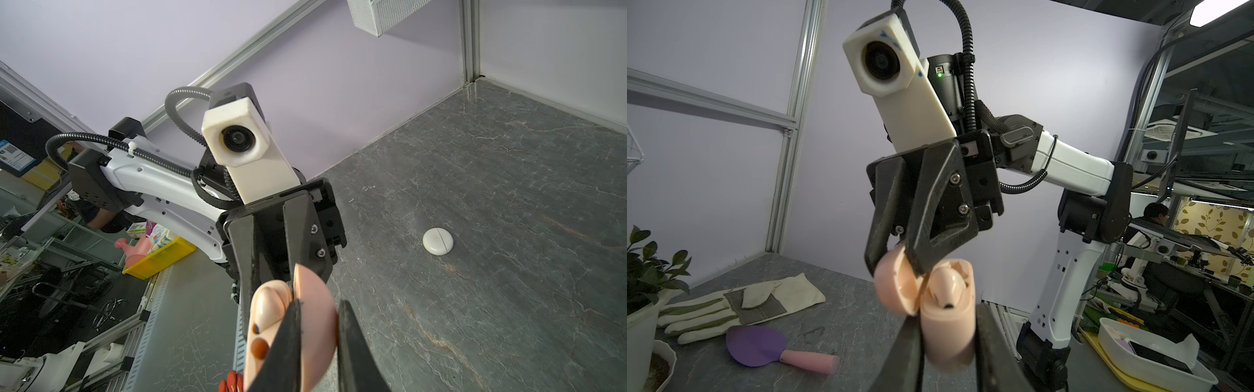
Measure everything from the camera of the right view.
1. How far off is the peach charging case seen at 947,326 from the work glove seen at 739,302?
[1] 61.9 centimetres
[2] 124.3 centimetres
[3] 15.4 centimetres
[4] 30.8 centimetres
1
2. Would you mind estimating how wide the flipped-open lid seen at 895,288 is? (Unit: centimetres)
1.5 centimetres
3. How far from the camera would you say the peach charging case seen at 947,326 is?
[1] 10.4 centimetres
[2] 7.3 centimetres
2
